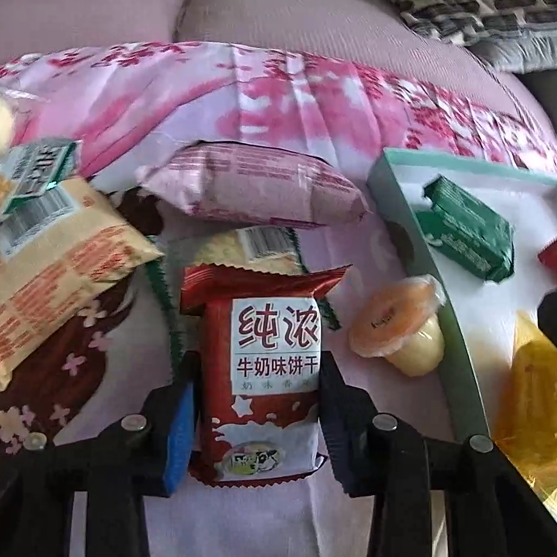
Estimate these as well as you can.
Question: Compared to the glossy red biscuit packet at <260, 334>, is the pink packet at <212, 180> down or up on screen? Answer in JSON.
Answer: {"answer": "up"}

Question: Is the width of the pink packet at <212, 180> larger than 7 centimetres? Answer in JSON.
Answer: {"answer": false}

